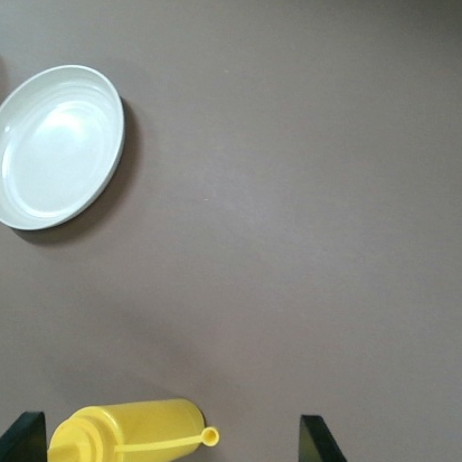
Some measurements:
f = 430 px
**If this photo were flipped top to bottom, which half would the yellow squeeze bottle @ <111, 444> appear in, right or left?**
Left.

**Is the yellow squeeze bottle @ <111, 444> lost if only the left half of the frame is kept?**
No.

